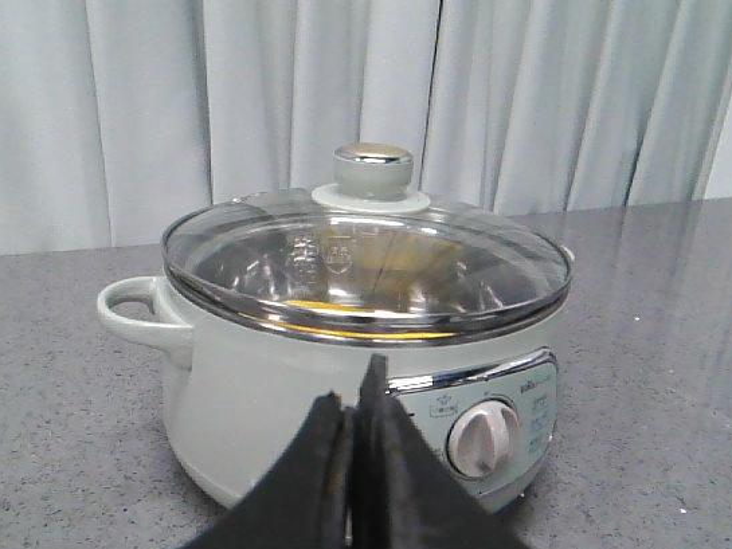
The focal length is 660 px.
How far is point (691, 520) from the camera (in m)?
0.40
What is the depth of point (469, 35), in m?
0.86
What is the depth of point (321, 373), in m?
0.30
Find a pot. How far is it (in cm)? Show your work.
Location: (239, 349)
Opposite edges: (102, 321), (554, 328)
Apparent size = √((554 - 102)² + (328 - 321)²) = 452 px
True size ≈ 22.9 cm
Depth = focal length × true size / apparent size = 660 × 22.9 / 452 = 33.4 cm
